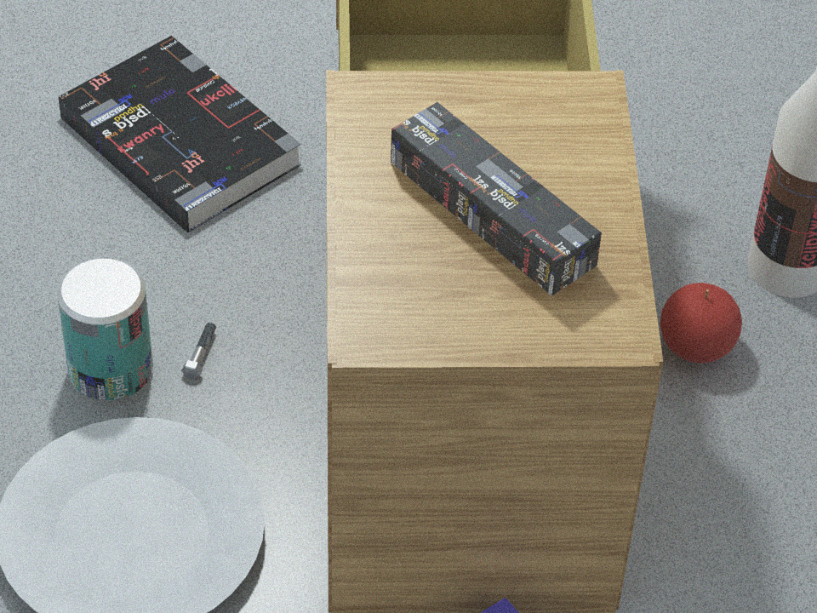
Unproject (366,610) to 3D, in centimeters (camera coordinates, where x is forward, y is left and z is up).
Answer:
(172.6, 3.4, -24.3)

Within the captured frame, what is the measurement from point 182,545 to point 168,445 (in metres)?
0.098

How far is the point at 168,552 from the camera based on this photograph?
1.761 m

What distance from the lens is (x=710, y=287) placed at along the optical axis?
1.890 meters

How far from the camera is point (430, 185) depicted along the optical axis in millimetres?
1599

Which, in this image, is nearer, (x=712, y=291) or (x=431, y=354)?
(x=431, y=354)

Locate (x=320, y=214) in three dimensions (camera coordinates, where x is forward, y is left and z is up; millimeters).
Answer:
(2023, 83, 86)

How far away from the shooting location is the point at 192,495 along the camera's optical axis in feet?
5.907

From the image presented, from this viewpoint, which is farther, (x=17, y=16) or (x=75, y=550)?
(x=17, y=16)

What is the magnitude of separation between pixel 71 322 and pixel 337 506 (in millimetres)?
320

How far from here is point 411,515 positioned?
1.630 m

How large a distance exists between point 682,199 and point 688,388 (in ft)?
0.762

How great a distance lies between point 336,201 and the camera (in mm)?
1601

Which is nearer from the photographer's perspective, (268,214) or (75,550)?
(75,550)

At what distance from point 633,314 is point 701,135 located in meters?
0.611

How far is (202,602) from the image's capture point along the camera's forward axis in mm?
1717

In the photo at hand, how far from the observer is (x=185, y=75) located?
2102 mm

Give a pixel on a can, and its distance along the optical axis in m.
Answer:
[105, 329], 1.793 m

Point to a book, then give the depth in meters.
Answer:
(179,133), 2.049 meters
